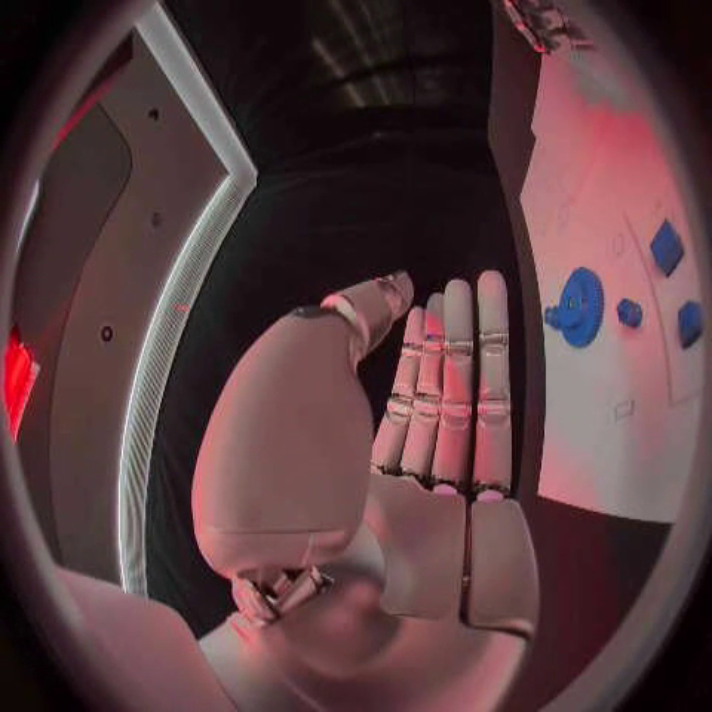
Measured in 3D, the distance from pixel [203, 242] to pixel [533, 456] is 1.488 metres.
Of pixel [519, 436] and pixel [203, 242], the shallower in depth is pixel [519, 436].
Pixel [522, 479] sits 0.205 metres from the camera.
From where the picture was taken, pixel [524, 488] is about 0.197 metres away.
